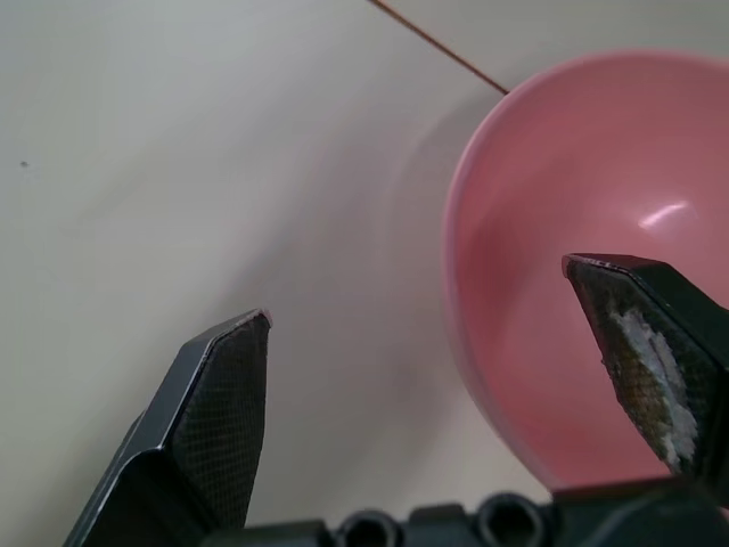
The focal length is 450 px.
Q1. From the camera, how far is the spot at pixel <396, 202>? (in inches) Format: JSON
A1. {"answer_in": 6.4}

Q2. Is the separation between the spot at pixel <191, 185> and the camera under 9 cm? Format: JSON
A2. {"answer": false}

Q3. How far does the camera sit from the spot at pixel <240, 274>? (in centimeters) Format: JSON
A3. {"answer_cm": 14.6}

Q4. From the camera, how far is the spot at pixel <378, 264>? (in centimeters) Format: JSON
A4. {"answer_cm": 15.5}

